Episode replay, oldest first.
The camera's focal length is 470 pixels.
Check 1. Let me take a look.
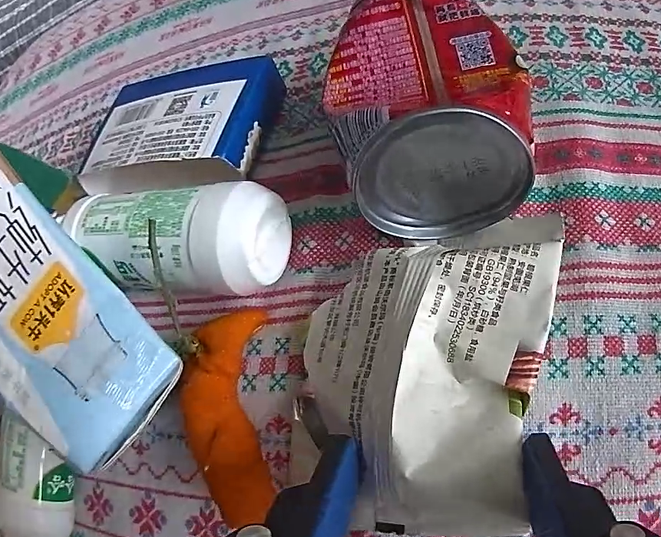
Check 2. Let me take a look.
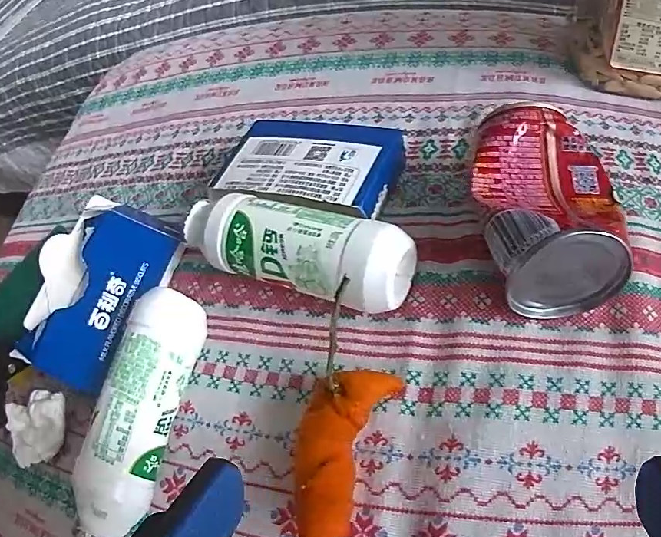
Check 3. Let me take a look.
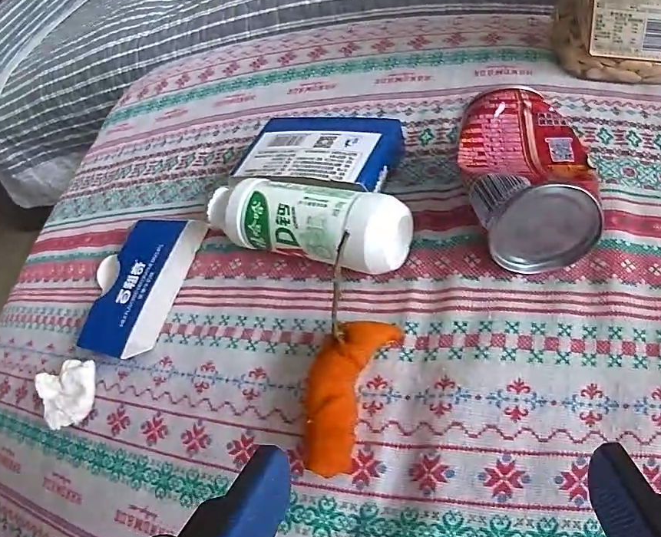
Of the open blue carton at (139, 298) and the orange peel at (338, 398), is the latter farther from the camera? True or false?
False.

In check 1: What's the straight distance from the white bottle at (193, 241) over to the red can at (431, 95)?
8 cm.

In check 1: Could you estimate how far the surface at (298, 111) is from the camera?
20 cm.

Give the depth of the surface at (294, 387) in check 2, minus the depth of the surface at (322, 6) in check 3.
-21 cm.

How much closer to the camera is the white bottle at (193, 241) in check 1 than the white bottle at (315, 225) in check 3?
7 cm.

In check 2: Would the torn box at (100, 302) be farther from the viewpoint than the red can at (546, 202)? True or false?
True.

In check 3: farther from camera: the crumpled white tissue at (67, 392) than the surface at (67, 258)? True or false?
False.

